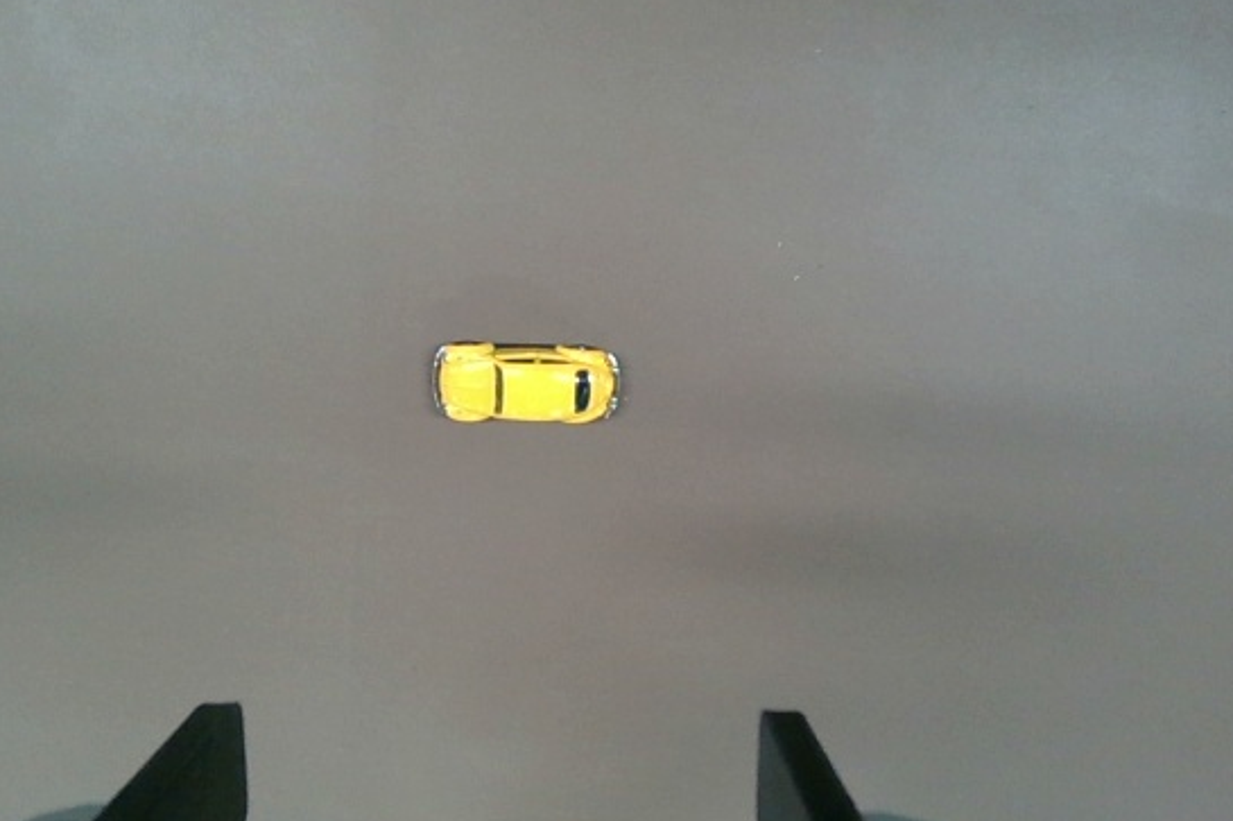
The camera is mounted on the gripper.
**is the yellow beetle car thinner than 3 in across
Answer yes or no.**
yes

**What length does the yellow beetle car have? Report lengths in inches. Reply in plain English.**
Approximately 4.4 in.

**For this image, determine the depth of the yellow beetle car. Report lengths in inches. Reply in plain English.**
Depth: 20.1 in.

